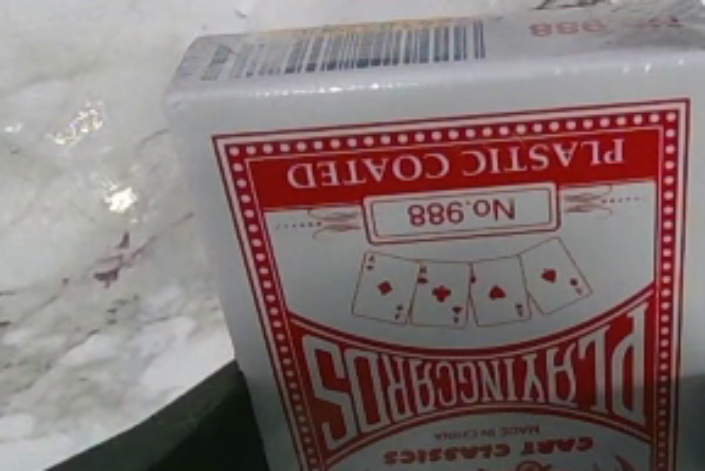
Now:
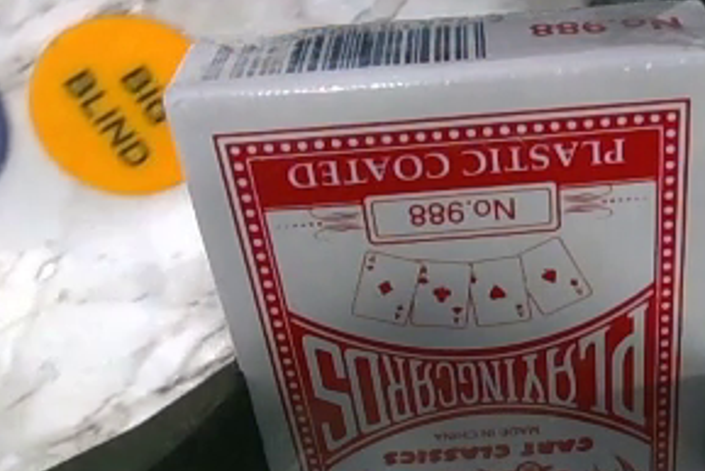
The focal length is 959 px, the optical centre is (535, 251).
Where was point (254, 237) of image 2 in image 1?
moved
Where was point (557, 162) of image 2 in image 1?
moved
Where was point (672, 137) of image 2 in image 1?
moved
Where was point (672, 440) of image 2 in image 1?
moved
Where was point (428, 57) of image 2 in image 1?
moved
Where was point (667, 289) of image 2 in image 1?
moved
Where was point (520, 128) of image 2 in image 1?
moved
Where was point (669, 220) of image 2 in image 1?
moved
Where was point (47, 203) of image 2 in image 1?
out of view
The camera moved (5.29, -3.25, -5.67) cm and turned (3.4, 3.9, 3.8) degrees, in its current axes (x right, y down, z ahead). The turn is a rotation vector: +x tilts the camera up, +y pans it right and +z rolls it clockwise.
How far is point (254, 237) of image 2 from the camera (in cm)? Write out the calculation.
Match in image 1: it moved, so can't triangulate
Depth by eye ≈ 11.6 cm
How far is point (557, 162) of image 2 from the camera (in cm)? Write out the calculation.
Match in image 1: it moved, so can't triangulate
Depth by eye ≈ 11.3 cm
